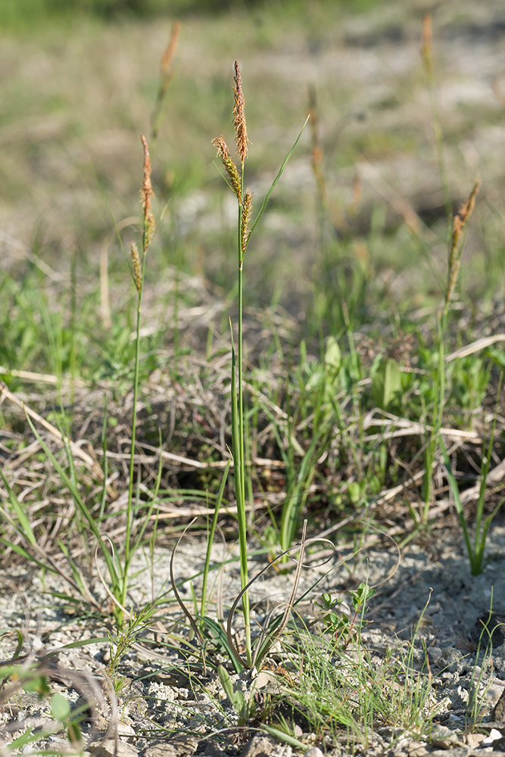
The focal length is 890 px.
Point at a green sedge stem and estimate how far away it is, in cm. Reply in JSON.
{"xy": [242, 444], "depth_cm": 48.5}
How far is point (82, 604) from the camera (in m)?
0.58
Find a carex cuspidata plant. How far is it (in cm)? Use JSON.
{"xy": [244, 242], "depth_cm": 43.0}
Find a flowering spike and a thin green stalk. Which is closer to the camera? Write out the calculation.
Flowering spike: at (246, 219), depth ≈ 42.6 cm
Thin green stalk: at (135, 377), depth ≈ 48.6 cm
Depths: 42.6 < 48.6
Answer: flowering spike
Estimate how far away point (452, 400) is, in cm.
68.7
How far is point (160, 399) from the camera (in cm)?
69.0
